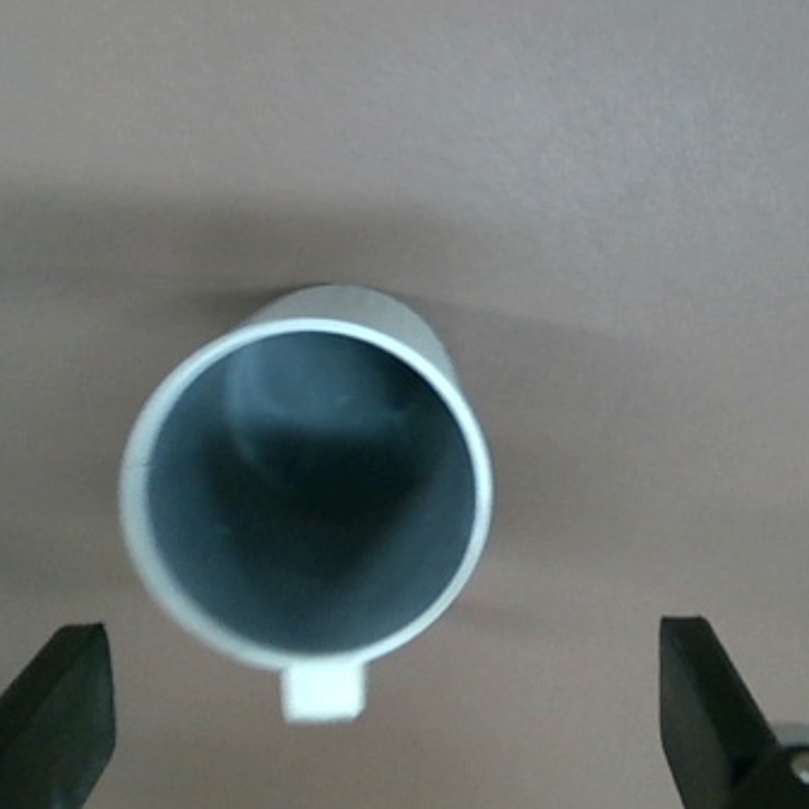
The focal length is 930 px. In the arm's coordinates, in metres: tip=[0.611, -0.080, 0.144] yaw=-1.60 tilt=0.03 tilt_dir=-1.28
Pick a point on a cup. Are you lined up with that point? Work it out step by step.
Cup: pixel (306, 464)
Spot straight below the gripper: (400, 437)
Gap right in the image ~ -0.031 m
Gap up in the image ~ -0.008 m
Image right, in the arm's axes = (cos(yaw), sin(yaw)) = (cos(-1.60), sin(-1.60)) = (-0.029, -1.000)
Image up, in the arm's axes = (-sin(yaw), cos(yaw)) = (1.000, -0.029)
Move = gap right * image right + gap up * image up = -0.031 * (-0.029, -1.000) + (-0.008) * (1.000, -0.029) = (-0.007, 0.031) m
New position = tip + move = (0.611, -0.080) + (-0.007, 0.031) = (0.604, -0.049) m
Distance to move = sqrt((-0.007)**2 + 0.031**2) = 0.032 m
Lined up (within 0.02 m)? 0.032 >= 0.02, so no
